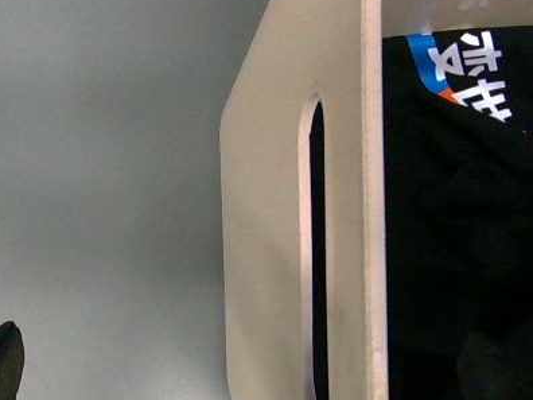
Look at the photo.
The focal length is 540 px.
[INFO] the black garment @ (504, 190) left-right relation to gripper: Right
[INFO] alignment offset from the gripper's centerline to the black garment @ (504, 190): 0.154 m to the right, 0.043 m down
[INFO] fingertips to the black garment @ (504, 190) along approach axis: 0.174 m
